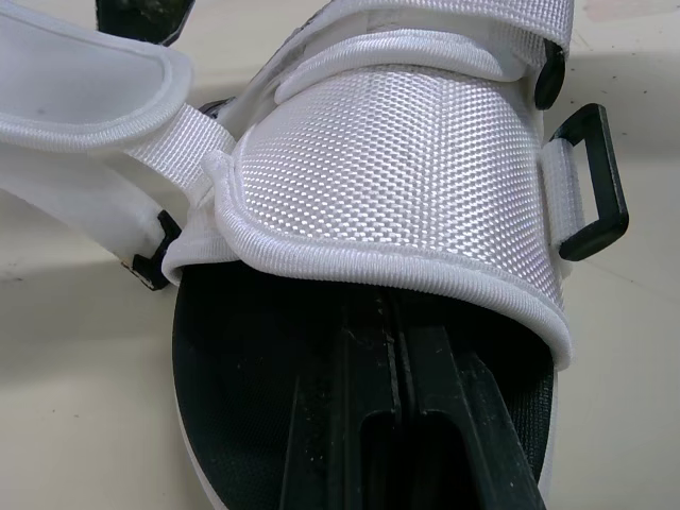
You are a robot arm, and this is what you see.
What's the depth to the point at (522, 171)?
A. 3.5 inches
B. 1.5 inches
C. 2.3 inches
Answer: A
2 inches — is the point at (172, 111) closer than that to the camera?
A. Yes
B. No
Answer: B
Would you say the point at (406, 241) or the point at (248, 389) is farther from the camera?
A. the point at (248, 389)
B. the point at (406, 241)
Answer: A
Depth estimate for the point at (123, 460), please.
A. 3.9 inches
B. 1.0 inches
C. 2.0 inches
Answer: A
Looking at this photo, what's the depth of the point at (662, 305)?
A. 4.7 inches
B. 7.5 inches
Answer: A
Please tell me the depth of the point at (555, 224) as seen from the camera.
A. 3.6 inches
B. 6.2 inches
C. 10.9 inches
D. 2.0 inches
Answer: A
